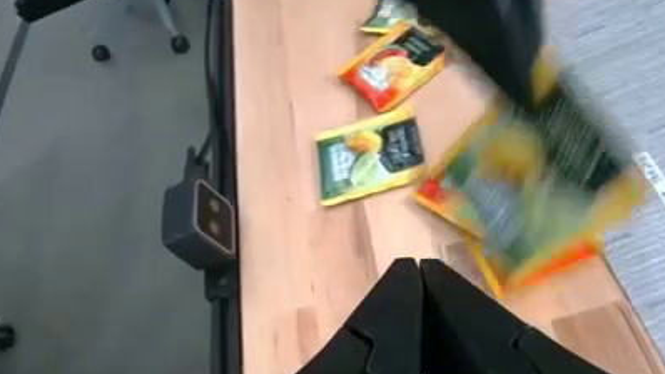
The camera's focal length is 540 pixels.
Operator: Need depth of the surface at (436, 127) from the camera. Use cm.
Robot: The surface at (436, 127) sits about 38.6 cm away.
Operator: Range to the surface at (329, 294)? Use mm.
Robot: 344 mm.
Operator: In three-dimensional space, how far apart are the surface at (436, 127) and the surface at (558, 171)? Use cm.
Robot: The distance is about 18.7 cm.
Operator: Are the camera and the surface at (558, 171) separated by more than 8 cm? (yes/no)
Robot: Yes.
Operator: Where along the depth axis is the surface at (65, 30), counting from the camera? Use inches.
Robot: 102.8 in, roughly.
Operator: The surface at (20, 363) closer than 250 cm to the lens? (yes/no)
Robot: Yes.
